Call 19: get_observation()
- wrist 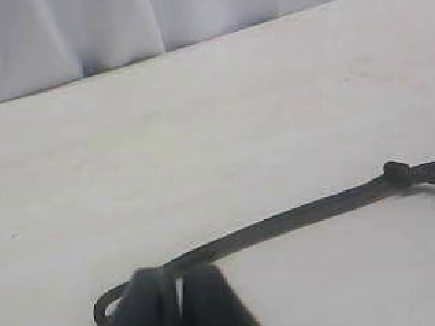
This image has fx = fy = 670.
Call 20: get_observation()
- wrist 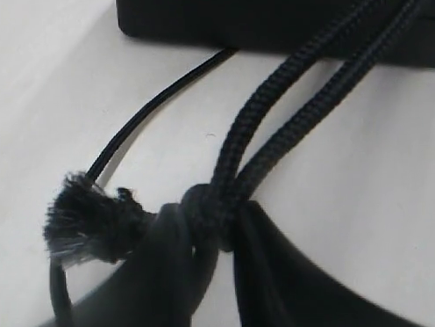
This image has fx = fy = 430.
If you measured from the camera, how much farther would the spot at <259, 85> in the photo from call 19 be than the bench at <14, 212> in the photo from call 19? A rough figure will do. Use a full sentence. The front-to-back separation from the bench at <14, 212> in the photo from call 19 back to the spot at <259, 85> in the photo from call 19 is 9 centimeters.
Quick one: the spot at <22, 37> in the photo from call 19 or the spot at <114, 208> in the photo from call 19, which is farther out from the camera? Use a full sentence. Seen from the camera, of the spot at <114, 208> in the photo from call 19 and the spot at <22, 37> in the photo from call 19 the further one is the spot at <22, 37> in the photo from call 19.
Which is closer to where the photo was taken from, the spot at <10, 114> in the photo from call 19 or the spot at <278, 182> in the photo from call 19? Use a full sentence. Between the spot at <278, 182> in the photo from call 19 and the spot at <10, 114> in the photo from call 19, the nearer to the camera turns out to be the spot at <278, 182> in the photo from call 19.
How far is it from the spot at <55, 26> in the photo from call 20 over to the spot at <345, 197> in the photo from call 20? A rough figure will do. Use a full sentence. Measured point to point, the spot at <55, 26> in the photo from call 20 and the spot at <345, 197> in the photo from call 20 are 25 centimeters apart.
